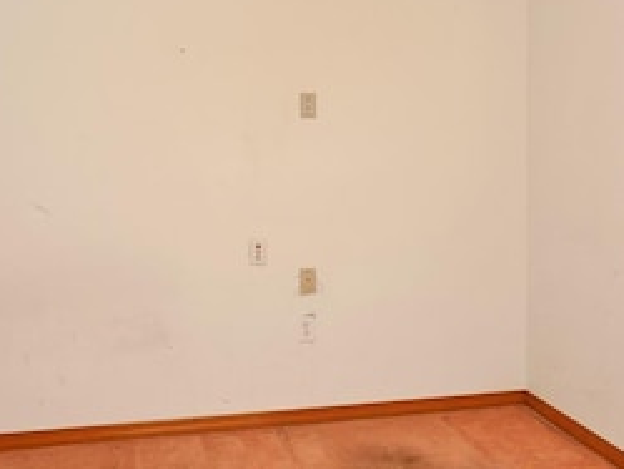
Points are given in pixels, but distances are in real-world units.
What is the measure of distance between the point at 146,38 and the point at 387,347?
1871 millimetres

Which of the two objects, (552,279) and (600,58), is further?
(552,279)

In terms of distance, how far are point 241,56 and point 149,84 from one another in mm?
440

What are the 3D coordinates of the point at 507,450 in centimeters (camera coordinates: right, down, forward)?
(86, 92, 316)

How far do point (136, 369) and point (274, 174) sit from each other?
1070 millimetres

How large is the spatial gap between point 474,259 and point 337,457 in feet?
3.88

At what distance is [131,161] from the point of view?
128 inches

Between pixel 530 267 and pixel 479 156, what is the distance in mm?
628

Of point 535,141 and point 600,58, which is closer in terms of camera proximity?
point 600,58

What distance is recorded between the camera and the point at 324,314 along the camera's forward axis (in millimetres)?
3500

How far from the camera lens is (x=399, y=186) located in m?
3.50

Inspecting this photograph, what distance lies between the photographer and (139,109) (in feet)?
10.6

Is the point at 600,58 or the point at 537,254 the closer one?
the point at 600,58

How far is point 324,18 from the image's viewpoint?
131 inches

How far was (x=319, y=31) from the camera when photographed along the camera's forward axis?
3330mm

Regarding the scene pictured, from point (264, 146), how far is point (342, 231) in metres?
0.56

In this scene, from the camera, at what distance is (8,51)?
10.2 ft

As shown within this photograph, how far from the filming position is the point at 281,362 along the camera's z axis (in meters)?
3.49

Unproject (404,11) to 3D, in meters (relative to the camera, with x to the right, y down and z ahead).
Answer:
(0.47, -1.13, 3.39)

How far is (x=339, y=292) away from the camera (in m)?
3.50

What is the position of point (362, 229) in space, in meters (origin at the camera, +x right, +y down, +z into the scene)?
(0.26, -0.04, 3.49)
